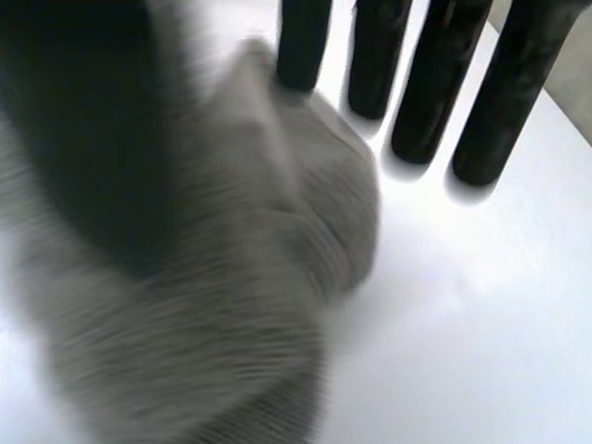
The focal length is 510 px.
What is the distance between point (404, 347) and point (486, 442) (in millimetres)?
68

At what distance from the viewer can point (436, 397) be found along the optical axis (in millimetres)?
283

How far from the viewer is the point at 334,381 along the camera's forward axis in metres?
0.264

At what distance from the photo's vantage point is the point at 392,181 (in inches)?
14.69

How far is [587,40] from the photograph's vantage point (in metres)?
0.572

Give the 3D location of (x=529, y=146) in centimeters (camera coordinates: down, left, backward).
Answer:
(-7.7, -23.5, -51.1)

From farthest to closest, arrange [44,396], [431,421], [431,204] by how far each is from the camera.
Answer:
[431,204] > [431,421] > [44,396]

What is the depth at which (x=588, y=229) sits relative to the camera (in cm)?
47.1

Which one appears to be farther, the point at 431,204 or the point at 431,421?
the point at 431,204

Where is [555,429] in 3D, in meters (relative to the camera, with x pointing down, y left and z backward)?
(0.127, -0.158, -0.309)

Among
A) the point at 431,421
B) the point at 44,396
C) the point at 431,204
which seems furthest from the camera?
the point at 431,204

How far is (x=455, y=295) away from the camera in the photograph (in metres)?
0.334

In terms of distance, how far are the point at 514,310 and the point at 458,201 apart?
9.3 centimetres

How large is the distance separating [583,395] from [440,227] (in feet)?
0.478

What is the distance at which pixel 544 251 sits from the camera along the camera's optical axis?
41.3 centimetres

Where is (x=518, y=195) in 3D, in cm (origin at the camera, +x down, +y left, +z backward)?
(-2.3, -19.4, -44.4)

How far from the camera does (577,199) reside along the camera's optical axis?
0.493 meters

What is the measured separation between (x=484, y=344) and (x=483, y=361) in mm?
13

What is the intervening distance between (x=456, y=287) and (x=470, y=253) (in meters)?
0.039

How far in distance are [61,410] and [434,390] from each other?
0.627 ft

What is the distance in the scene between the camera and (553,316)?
37.2 centimetres
